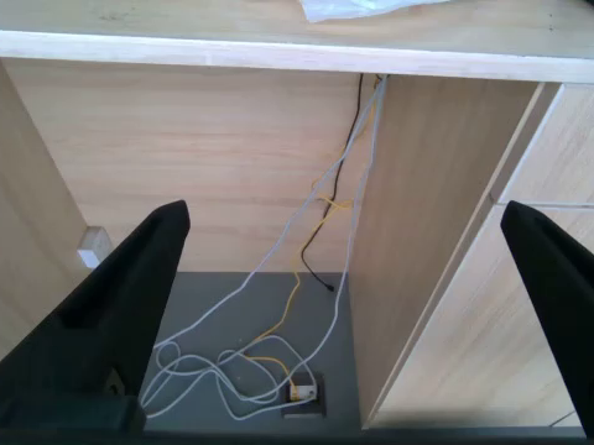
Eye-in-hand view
### How long would a straight line from the surface at (581, 64) to the surface at (371, 236) be (mm)?
673

### Straight-line distance, the surface at (452, 231) to the surface at (81, 198) (mm)?
946

### The surface at (329, 329) or the surface at (77, 87), which one's closer?
surface at (77, 87)

### depth of the surface at (581, 64)
Report lengths in mm.
269

### What depth does the camera see the surface at (314, 304) at (mm)?
1213

### Of the two, the surface at (81, 198) and the surface at (371, 236), which is closest to the camera?
surface at (371, 236)

### What distance is the surface at (452, 231) from the camera at (mm)?
479

